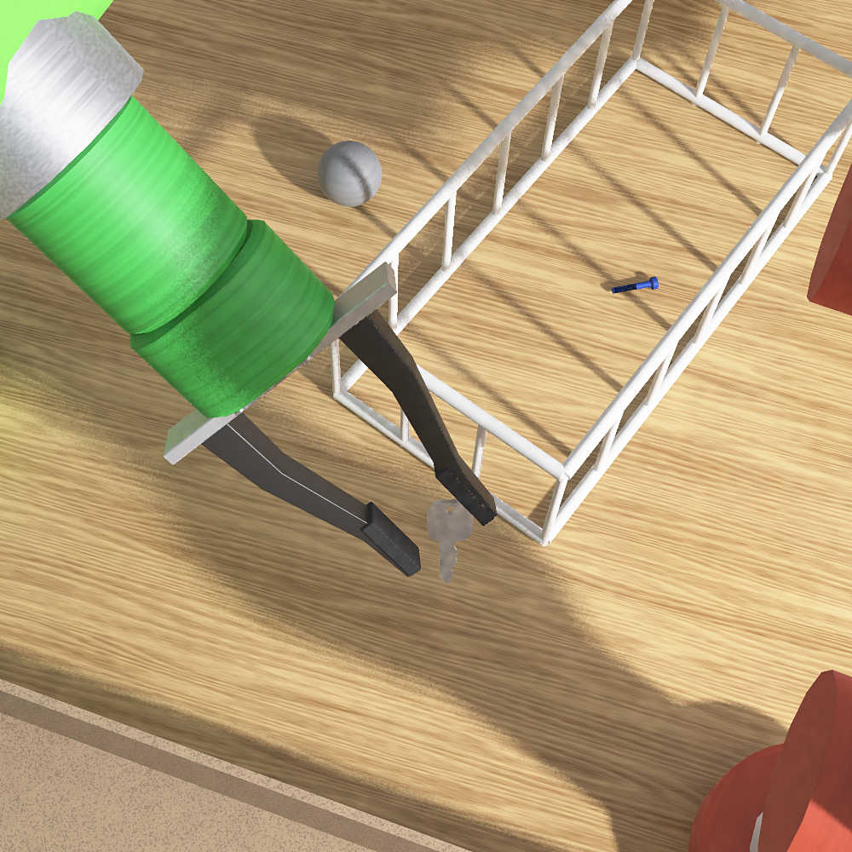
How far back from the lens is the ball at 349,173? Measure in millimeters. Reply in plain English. It's about 807 mm away.
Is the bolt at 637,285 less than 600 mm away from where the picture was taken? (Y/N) N
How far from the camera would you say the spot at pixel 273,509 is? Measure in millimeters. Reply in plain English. Depth: 752 mm.
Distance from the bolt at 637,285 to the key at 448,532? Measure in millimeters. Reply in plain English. roughly 296 mm
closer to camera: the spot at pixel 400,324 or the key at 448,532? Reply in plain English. The key at 448,532 is closer.
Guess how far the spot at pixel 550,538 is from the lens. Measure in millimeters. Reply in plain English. It's 741 mm away.
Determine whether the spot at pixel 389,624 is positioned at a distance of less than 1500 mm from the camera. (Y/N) Y
